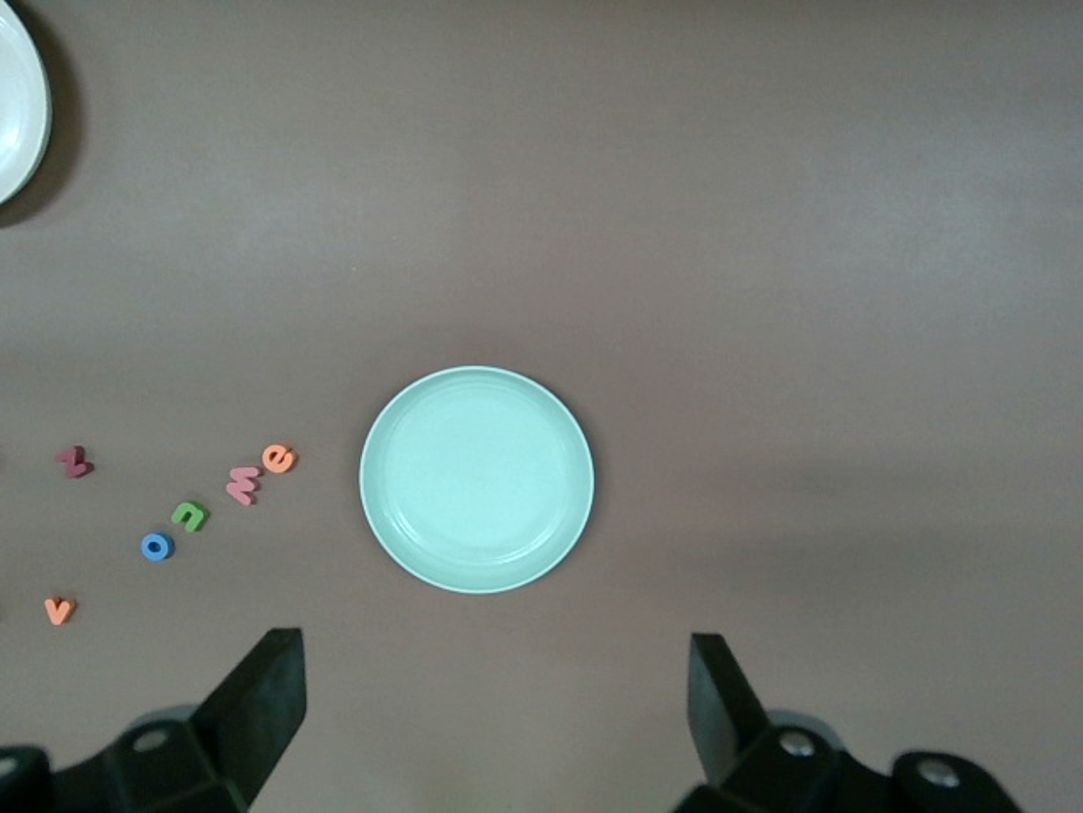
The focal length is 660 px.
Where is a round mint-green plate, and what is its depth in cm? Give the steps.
Pixel: (476, 458)
Endpoints: (359, 479), (593, 479)
Span in the image = 593 - 359 = 234 px
True span ≈ 19.9 cm
Depth = focal length * true span / span in the image = 660 * 19.9 / 234 = 56.1 cm
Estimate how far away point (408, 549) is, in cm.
58.0
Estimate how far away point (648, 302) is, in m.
0.56
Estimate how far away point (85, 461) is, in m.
0.58
